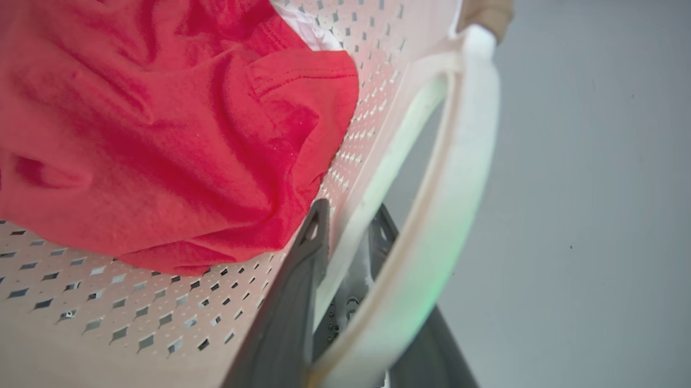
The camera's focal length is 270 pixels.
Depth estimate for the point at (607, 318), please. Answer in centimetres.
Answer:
I'd say 35.2 cm.
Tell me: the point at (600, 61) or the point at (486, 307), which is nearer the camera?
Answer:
The point at (486, 307) sits closer.
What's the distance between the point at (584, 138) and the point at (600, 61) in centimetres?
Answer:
The distance is about 11.8 cm.
